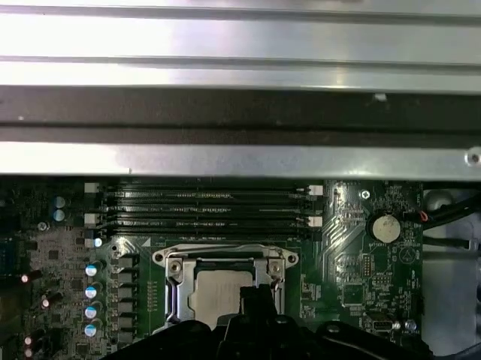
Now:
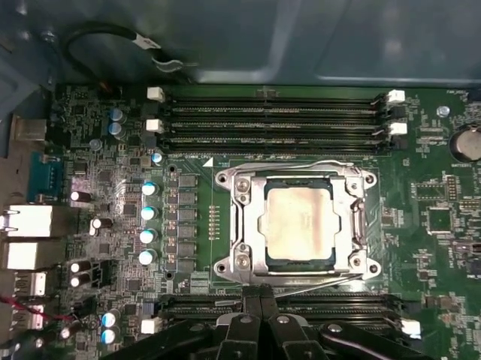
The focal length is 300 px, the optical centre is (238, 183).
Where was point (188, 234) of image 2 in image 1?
[127, 309]
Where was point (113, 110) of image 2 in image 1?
[57, 198]
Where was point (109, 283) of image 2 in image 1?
[61, 348]
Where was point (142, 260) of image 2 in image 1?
[87, 333]
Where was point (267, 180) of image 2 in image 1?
[197, 262]
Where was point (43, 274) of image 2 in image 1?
[1, 348]
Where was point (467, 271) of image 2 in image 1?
hidden
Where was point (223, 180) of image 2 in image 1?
[159, 259]
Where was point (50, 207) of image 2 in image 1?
out of view
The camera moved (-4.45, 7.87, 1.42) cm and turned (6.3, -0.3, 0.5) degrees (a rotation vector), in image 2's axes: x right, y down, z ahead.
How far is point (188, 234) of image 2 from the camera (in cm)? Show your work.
In image 1: (127, 309)
Lens distortion: small
With the camera's turn undone = (127, 309) rotated by (-6.3, 0.3, -0.5) degrees = (124, 351)
Shift in y = 351 - 234 = 117 px
Pixels from centre = 351 - 183 = 168 px
Depth = (focal length * move down - pixels from centre * move ahead) / shift = (300 * 7.87 - 168 * 1.42) / 117 = (2361 - 238.56) / 117 = 2122.44 / 117 = 18.1 cm
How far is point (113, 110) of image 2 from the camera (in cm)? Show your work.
In image 1: (57, 198)
Lens distortion: small
With the camera's turn undone = (57, 198) rotated by (-6.3, 0.3, -0.5) degrees = (57, 233)
Shift in y = 233 - 110 = 123 px
Pixels from centre = 233 - 183 = 50 px
Depth = (focal length * move down - pixels from centre * move ahead) / shift = (300 * 7.87 - 50 * 1.42) / 123 = (2361 - 71) / 123 = 2290 / 123 = 18.6 cm
